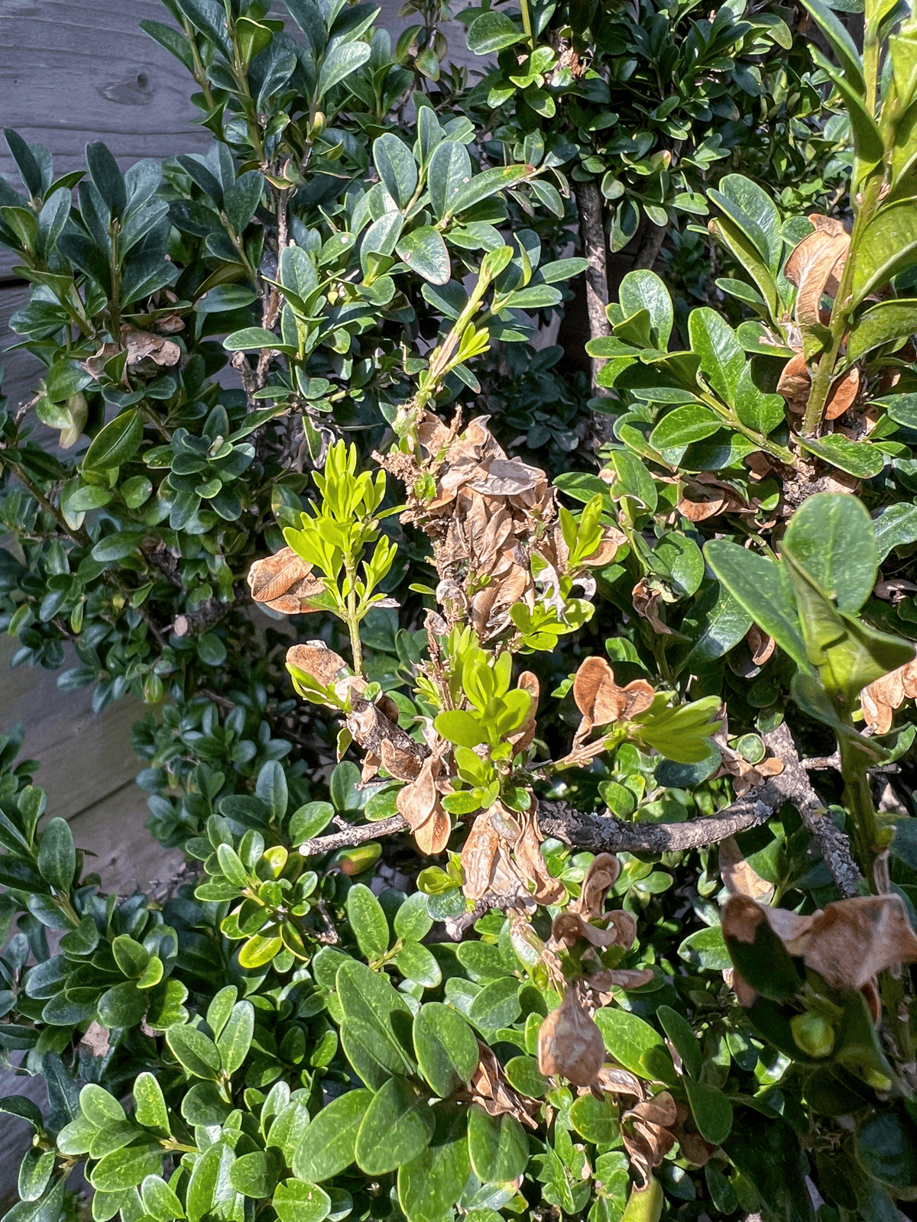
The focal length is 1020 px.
Compute the depth of the dried leaf on twig @ (284,583) in camera coordinates. Give it in cm. Tell me briefly. Looks like 21.8 cm.
Tell me the depth offset from the green leaf @ (759,594) to the dead leaf cluster @ (487,525). Give it in cm. Tell me briefly. I'd say 5.3 cm.
Which of the brown plant debris @ (570,1042) and the surface at (752,473) is at the front, depth-wise? Tell me briefly. The brown plant debris @ (570,1042) sits closer.
Is the gap between the camera and the surface at (861,976) smaller than 21 cm? yes
In this picture, how far from the camera is the surface at (84,961)? Give it in cm. Tell me briefly. It's about 27.8 cm away.
